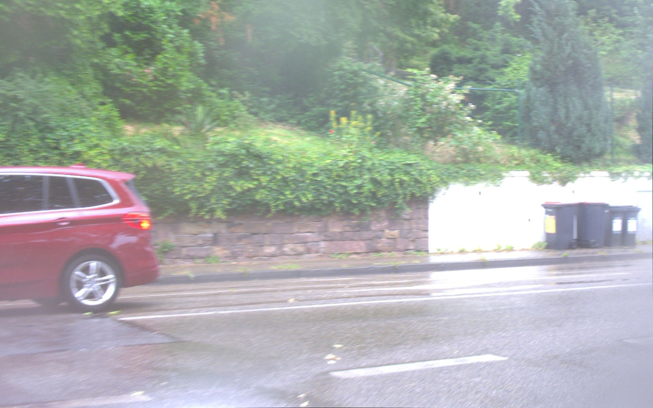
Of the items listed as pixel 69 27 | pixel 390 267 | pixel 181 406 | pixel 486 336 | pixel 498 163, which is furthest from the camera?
pixel 498 163

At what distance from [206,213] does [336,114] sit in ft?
23.6

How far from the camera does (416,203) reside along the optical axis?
23800mm

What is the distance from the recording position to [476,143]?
81.5ft

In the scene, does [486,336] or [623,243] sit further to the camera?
[623,243]

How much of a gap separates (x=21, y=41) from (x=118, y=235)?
1127 centimetres

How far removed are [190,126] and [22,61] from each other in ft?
14.2

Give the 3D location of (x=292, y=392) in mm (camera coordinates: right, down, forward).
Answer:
(-225, 1338, 8133)

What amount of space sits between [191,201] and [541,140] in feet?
31.0

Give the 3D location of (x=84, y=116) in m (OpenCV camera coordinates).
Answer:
(-4.34, -1.50, 21.05)

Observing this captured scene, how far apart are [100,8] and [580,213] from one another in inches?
431

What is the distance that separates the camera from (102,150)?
66.3 feet

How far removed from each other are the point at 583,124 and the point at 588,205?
2.11 metres

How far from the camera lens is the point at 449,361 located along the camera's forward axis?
925 cm

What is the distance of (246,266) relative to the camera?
21.5 m

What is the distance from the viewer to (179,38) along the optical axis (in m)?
25.5

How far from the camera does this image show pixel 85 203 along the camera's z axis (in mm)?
12607

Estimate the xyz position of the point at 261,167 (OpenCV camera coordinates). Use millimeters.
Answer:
(-1179, -595, 21758)

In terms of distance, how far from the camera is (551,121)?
86.7 feet

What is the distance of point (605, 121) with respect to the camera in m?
27.1

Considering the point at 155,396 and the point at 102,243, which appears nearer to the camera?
the point at 155,396

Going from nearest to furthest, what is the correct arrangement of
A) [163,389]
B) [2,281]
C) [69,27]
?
[163,389]
[2,281]
[69,27]
